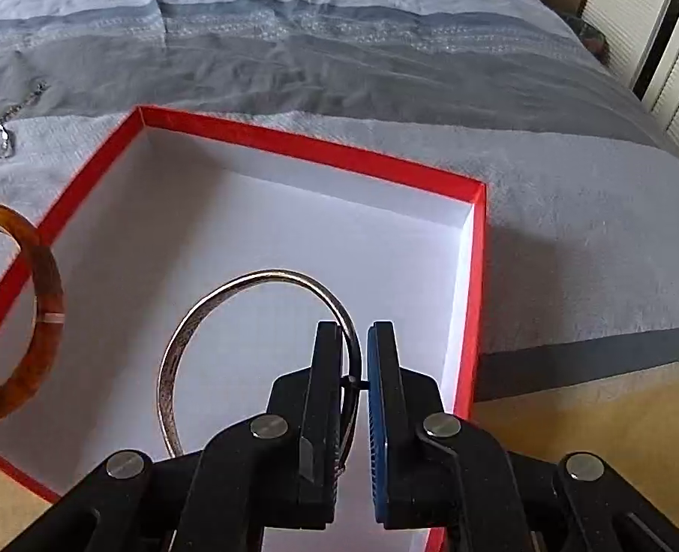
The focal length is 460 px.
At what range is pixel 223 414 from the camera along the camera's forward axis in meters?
0.191

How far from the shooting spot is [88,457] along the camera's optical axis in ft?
0.558

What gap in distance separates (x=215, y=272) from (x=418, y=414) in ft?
0.543

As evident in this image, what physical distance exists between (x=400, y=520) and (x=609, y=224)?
0.905ft

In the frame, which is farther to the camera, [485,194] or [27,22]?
[27,22]

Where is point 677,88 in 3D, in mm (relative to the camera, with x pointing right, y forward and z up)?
(920, 930, 477)

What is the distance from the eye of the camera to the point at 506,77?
38.6cm

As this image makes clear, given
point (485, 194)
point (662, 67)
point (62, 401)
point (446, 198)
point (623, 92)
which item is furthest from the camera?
point (662, 67)

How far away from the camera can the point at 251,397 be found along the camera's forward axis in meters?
0.198

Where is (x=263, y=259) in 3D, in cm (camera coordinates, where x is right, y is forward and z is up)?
(-3.9, 23.9, 0.8)

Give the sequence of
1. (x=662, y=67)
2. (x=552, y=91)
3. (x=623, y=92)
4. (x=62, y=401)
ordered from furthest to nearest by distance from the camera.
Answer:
(x=662, y=67) > (x=623, y=92) > (x=552, y=91) > (x=62, y=401)

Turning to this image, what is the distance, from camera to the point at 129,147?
0.241 meters

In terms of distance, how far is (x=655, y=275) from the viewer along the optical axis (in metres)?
0.250

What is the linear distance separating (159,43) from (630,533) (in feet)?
1.524

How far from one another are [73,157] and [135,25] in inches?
9.00

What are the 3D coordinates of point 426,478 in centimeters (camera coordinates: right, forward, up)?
(1.4, 7.3, -3.5)

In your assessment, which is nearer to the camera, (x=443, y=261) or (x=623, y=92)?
(x=443, y=261)

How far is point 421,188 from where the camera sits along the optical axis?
24.2 cm

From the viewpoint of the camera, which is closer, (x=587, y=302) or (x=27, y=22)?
(x=587, y=302)

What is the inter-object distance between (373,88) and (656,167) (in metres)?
0.256

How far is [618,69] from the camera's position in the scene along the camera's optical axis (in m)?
1.153

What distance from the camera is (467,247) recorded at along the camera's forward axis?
239 mm

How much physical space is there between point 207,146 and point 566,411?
0.239m
